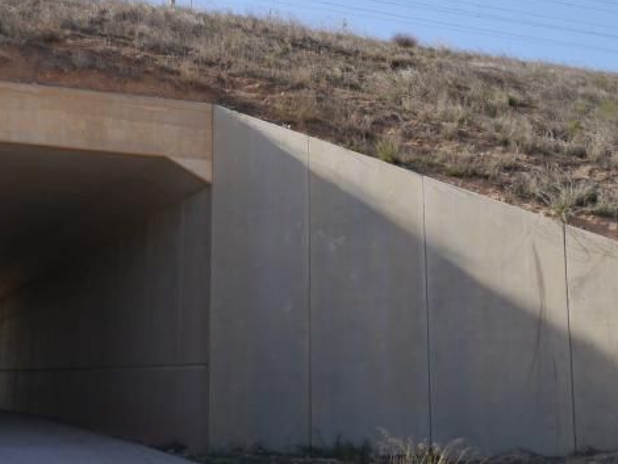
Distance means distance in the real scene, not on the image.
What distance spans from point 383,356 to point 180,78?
8.75 meters

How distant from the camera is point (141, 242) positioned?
61.8 feet

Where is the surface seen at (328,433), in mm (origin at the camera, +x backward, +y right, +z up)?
(-15243, 255, -2866)

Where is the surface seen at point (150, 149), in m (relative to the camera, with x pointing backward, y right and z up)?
(-15.31, -2.34, 1.22)

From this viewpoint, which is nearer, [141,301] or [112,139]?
[112,139]

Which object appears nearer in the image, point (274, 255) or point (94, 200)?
point (274, 255)

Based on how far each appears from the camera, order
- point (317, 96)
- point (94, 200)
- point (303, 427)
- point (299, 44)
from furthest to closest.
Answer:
point (299, 44)
point (317, 96)
point (94, 200)
point (303, 427)

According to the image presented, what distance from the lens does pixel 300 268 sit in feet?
51.1

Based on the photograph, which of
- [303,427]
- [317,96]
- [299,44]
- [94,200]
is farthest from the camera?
[299,44]

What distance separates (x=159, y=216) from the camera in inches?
701

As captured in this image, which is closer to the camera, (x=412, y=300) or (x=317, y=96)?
(x=412, y=300)

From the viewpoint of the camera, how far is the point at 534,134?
22854mm

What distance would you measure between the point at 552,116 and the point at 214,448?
13975mm

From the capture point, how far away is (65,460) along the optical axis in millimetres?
13298

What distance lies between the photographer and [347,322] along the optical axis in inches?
613

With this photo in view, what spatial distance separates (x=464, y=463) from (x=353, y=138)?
7.41m

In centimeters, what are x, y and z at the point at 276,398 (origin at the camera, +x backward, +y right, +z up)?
(-1517, -47, -239)

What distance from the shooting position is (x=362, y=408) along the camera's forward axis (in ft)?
50.5

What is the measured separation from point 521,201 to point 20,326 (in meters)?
17.5

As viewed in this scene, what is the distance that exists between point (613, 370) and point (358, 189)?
462cm

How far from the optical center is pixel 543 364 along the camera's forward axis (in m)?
16.1

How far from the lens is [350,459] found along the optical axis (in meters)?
14.7

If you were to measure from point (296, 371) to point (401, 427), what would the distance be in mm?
1720
